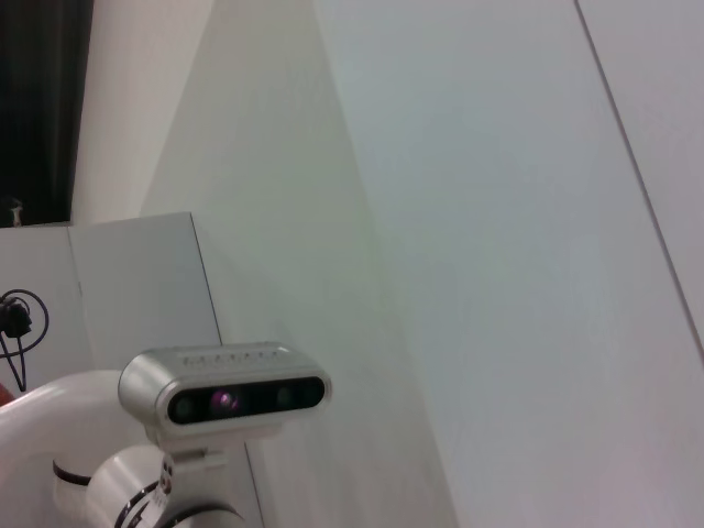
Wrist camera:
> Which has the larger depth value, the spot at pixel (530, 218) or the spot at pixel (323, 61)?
the spot at pixel (323, 61)
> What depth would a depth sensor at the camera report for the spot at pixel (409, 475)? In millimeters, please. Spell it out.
eight hundred sixty-three millimetres
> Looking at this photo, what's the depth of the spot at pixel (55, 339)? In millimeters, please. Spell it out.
one thousand three hundred thirteen millimetres
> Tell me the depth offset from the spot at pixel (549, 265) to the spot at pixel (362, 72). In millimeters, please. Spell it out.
two hundred thirty-eight millimetres
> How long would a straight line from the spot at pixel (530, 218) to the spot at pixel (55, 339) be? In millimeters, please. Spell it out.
one thousand forty-one millimetres
